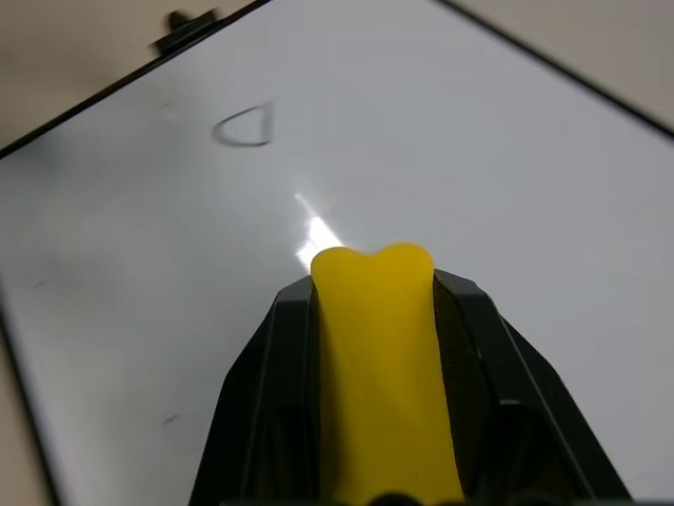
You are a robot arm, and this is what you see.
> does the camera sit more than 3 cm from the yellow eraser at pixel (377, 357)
Yes.
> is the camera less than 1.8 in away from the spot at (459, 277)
No.
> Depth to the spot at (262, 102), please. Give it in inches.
It's about 6.6 in away.
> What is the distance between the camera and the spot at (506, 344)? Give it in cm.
Roughly 6.8 cm from the viewpoint.
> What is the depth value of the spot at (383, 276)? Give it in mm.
The depth is 95 mm.
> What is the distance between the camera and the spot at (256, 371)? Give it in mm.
Maybe 67 mm.
